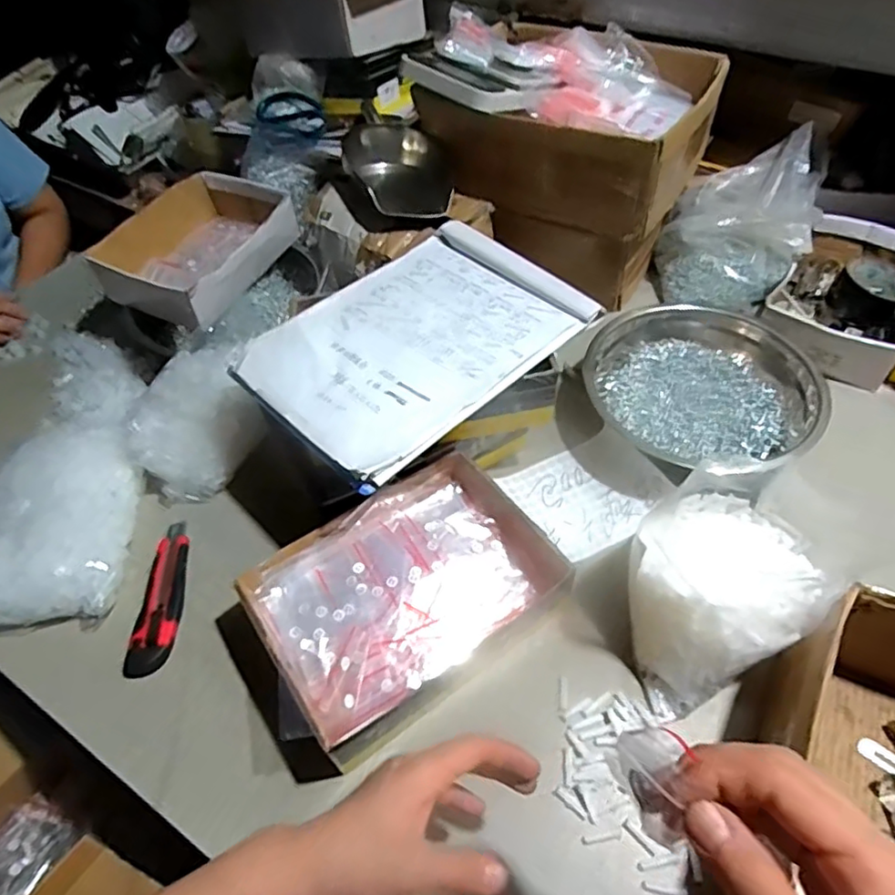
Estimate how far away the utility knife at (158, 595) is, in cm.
61.2
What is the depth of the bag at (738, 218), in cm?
82.9
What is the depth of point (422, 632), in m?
0.534
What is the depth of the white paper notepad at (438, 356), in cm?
60.5
